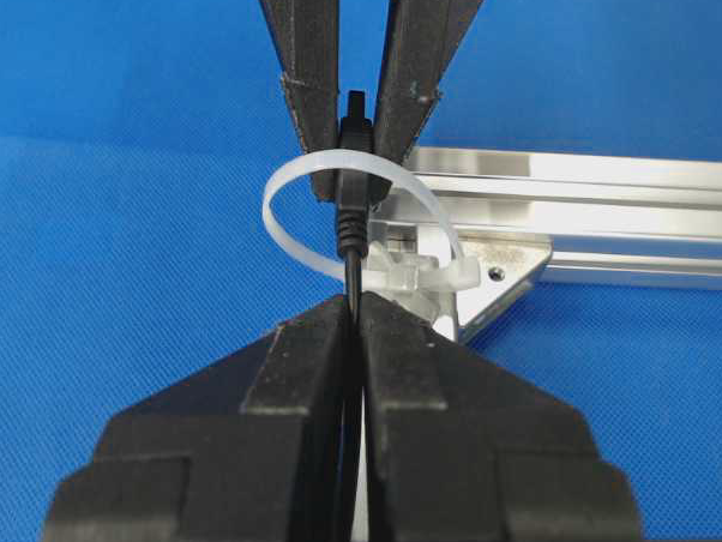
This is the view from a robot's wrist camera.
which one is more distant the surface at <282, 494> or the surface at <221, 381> the surface at <221, 381>
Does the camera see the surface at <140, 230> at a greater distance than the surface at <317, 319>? yes
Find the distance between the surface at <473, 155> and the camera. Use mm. 233 mm
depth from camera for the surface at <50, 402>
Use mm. 218 mm
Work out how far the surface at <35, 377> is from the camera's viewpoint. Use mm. 222 mm
